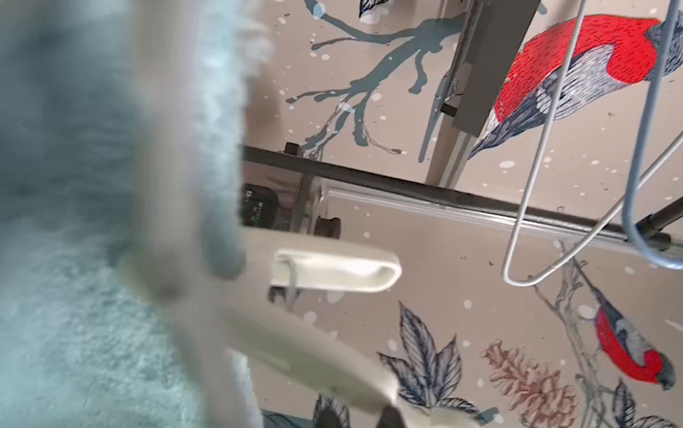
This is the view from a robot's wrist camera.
Please tell me the depth of pixel [606, 7] as seen from the camera. -> 57.5 cm
Please tell me the depth of pixel [303, 57] as seen from the camera. -> 74.8 cm
Please tell me the depth of pixel [571, 365] as seen from the camera. -> 85.6 cm
Please tell me the depth of pixel [681, 403] as seen from the camera. -> 82.6 cm
Please tell me the depth of pixel [657, 311] as seen from the camera. -> 91.2 cm
